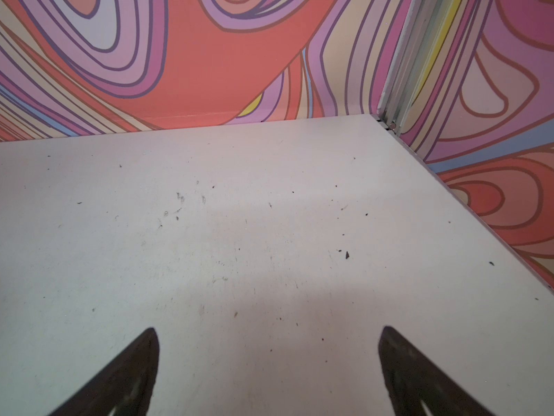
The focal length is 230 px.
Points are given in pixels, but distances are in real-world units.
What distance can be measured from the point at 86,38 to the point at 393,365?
1.511ft

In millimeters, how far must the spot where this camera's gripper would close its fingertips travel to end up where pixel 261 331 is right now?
79

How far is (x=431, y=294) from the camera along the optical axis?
0.19 metres

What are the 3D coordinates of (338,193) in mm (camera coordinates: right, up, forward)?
(69, 15, 264)

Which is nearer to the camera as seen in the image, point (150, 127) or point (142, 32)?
point (142, 32)

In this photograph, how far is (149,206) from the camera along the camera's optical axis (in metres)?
0.25

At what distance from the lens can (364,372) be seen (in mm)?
151

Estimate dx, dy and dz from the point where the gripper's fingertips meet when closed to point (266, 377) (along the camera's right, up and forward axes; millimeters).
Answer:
(-5, -51, 53)

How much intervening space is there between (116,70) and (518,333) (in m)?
0.52

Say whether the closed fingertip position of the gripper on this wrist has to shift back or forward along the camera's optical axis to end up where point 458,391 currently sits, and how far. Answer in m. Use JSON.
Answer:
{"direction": "back", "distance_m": 0.031}

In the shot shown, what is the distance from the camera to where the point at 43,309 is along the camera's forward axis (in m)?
0.17

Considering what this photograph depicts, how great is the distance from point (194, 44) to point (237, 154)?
16.4cm

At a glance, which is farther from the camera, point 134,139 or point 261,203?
point 134,139

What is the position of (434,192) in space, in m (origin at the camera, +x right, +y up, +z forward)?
(0.178, 0.016, 0.266)

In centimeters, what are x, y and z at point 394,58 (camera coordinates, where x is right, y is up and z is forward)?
(19.5, 23.2, 38.4)

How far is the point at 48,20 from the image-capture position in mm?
292

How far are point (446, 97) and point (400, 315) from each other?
0.33m

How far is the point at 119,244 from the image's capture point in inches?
8.48

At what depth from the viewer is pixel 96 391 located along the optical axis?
0.06 meters

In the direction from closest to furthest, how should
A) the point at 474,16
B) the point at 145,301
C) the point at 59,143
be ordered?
1. the point at 145,301
2. the point at 474,16
3. the point at 59,143

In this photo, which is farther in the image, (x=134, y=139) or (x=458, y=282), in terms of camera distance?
(x=134, y=139)

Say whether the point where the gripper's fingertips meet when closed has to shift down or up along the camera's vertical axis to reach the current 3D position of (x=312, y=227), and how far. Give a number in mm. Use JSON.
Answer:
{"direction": "up", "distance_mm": 31}

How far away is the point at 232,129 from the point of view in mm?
360

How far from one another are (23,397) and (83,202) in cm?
17.0

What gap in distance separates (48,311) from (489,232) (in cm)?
38.5

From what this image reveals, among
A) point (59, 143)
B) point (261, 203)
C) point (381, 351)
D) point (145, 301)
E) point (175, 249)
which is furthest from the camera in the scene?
point (59, 143)

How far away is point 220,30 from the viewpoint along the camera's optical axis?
0.32m
